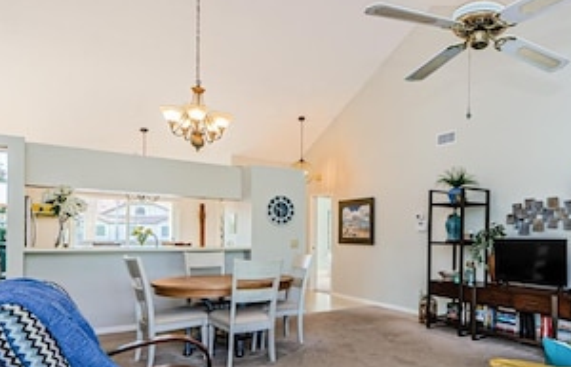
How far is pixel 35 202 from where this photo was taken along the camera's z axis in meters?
7.04

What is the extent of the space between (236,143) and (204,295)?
213 inches

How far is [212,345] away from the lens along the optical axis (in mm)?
4529

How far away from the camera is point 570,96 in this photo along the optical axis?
177 inches

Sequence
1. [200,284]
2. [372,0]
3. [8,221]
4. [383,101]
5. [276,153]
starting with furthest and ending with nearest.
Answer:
[276,153] → [383,101] → [372,0] → [8,221] → [200,284]

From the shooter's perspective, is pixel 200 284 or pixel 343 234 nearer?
pixel 200 284

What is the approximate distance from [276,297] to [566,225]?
3.10 m

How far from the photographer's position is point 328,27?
6.65 metres

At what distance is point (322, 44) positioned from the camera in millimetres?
6950

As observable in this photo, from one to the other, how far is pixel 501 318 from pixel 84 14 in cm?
569

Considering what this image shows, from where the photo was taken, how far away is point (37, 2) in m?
5.94

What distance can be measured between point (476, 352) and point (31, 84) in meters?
6.50

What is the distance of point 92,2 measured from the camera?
5963mm

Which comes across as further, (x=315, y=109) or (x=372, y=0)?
(x=315, y=109)

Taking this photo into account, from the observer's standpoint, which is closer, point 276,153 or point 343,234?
point 343,234

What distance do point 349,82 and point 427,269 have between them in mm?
3473

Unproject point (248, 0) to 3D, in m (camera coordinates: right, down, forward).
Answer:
(-0.31, -2.09, 6.04)

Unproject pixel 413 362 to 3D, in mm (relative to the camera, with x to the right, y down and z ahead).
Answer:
(1175, 1632, 3921)

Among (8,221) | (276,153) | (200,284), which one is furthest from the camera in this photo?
(276,153)

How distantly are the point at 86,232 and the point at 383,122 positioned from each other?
19.5ft

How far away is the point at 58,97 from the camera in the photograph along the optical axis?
7.54m

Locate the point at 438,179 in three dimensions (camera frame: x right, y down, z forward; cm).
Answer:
(215, -6, 616)

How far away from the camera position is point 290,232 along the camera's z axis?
23.4 feet
